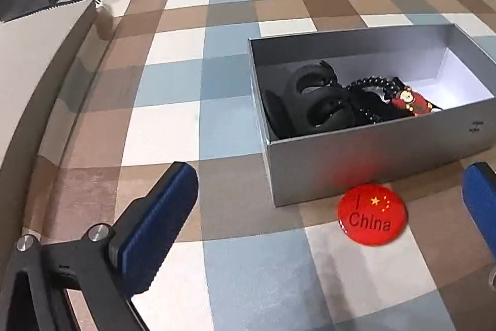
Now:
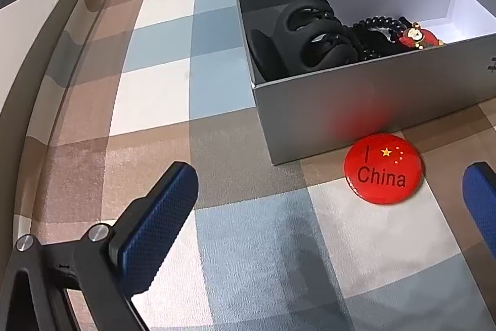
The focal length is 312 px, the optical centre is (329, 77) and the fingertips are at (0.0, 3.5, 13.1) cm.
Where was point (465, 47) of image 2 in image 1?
[450, 114]
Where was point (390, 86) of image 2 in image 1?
[382, 145]
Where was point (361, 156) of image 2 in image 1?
[353, 203]
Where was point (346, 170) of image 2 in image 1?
[339, 214]
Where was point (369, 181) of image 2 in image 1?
[359, 225]
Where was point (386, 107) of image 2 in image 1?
[377, 162]
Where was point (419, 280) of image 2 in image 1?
[402, 310]
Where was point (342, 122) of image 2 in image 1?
[338, 174]
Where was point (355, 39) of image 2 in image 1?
[352, 100]
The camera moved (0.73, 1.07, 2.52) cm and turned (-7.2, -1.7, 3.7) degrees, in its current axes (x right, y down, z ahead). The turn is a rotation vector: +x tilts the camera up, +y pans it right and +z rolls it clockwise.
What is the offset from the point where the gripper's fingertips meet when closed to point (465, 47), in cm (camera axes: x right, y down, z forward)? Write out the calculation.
Same point in image 1: (450, 114)
Lens distortion: too large to triangulate
Depth by eye ≈ 15.2 cm
Right of the camera ≈ 7.1 cm
Down from the camera ≈ -1.6 cm
From the fingertips = (right, down, depth) - fingertips = (7.1, -1.6, 15.2) - (0.0, 3.5, 13.1) = (7.1, -5.1, 2.1) cm
If I closed now, would that point be between the fingertips? no
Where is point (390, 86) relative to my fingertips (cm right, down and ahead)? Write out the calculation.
Same point in image 1: (382, 145)
Lens distortion: too large to triangulate
Depth by eye ≈ 15.3 cm
Right of the camera = (x - centre x) × depth / focal length = (390 - 329) × 15.3 / 312 = 3.0 cm
Down from the camera = (y - centre y) × depth / focal length = (86 - 77) × 15.3 / 312 = 0.4 cm
From the fingertips = (right, down, depth) - fingertips = (3.0, 0.4, 15.3) - (0.0, 3.5, 13.1) = (3.0, -3.1, 2.2) cm
If I closed now, would that point be between the fingertips? no
